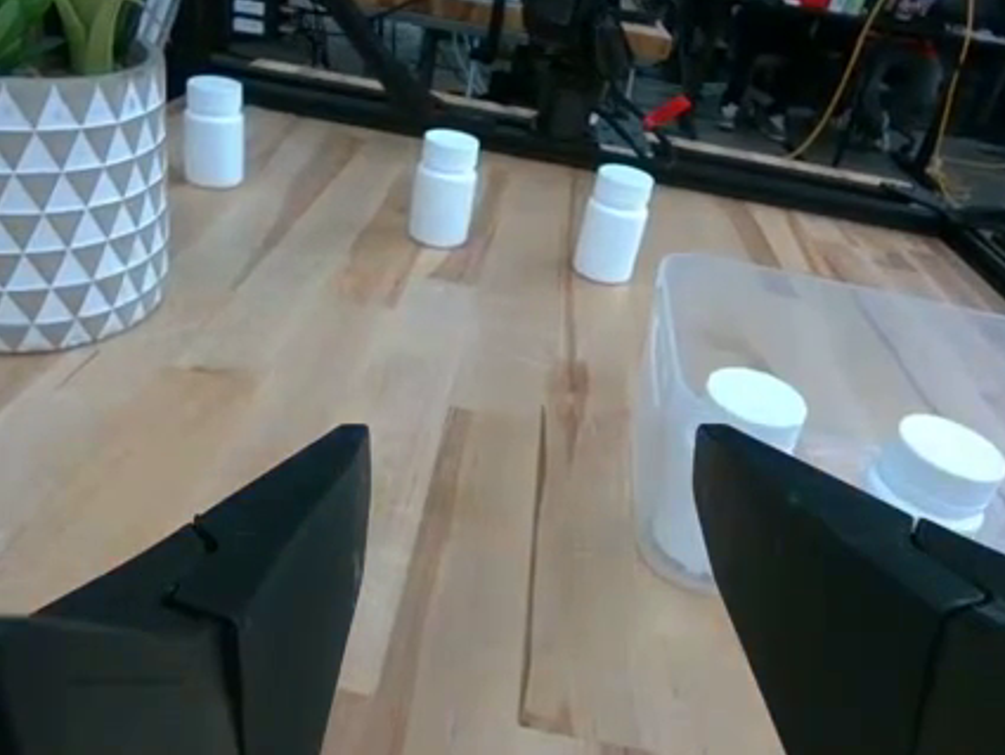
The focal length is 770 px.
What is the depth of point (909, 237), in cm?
71.8
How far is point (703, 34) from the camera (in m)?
3.782
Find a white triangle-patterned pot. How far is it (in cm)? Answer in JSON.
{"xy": [5, 169], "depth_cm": 30.3}
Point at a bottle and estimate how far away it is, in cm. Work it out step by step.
Position in the image: (216, 124)
Opposite edges: (214, 76), (214, 188)
Span in the image = 188 - 76 = 112 px
Physical span ≈ 7.7 cm
Distance from the camera = focal length · physical span / span in the image = 770 · 7.7 / 112 = 52.9 cm
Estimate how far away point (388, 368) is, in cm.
39.2
